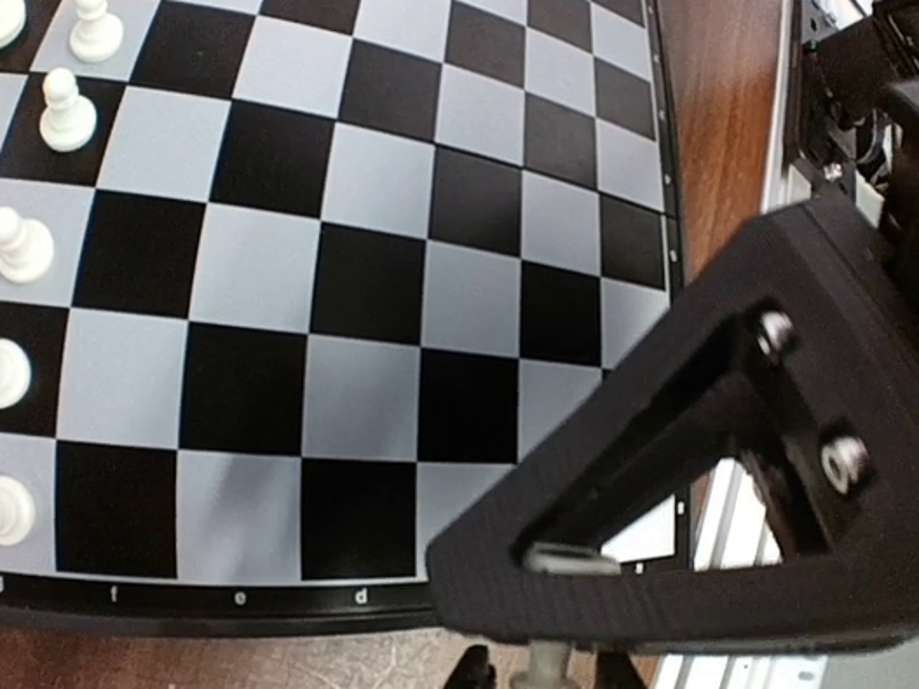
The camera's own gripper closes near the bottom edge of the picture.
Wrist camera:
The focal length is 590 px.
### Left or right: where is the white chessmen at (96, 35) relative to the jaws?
It's left for the white chessmen at (96, 35).

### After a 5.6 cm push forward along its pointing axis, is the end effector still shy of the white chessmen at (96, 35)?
yep

